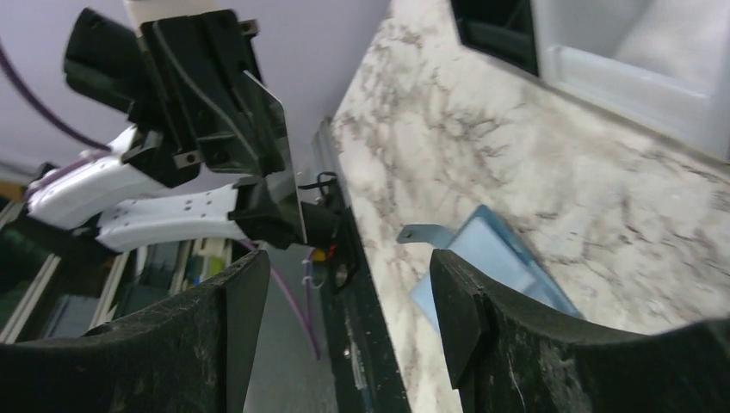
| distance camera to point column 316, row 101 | 734 millimeters |
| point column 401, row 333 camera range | 369 millimeters |
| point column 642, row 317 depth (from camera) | 192 millimeters |
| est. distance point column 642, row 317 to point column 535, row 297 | 59 millimeters |
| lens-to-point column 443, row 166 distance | 374 millimeters |
